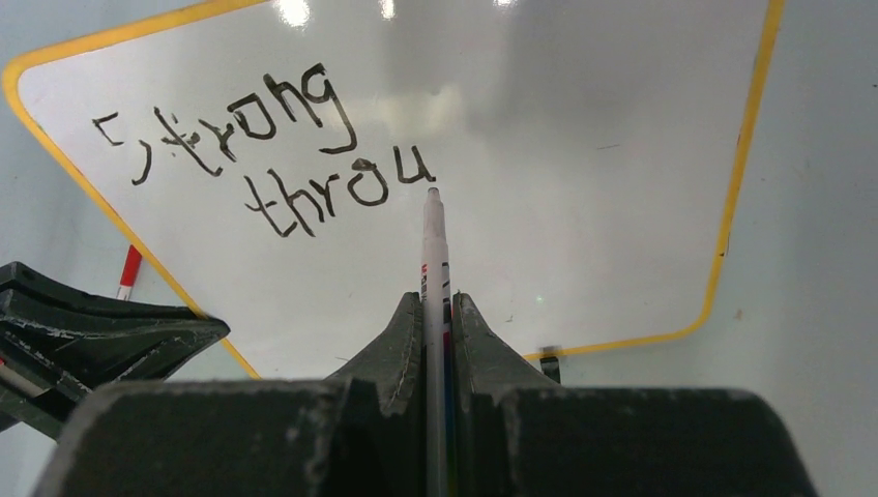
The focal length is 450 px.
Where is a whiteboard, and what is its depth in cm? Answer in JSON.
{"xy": [260, 124], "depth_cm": 22.3}
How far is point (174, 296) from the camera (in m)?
0.425
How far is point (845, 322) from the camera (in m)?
0.320
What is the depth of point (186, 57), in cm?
20.2
